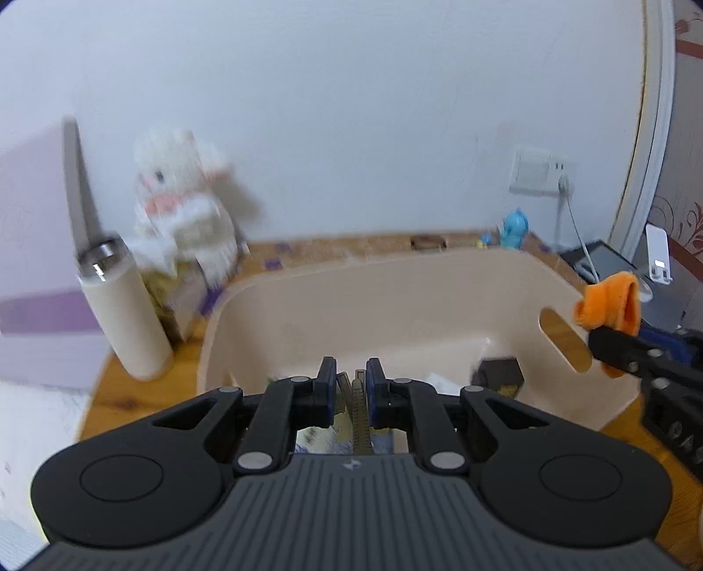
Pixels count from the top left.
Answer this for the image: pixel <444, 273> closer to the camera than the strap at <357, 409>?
No.
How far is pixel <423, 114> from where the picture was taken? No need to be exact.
~19 inches.
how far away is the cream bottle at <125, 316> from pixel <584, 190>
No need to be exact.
~34 inches.
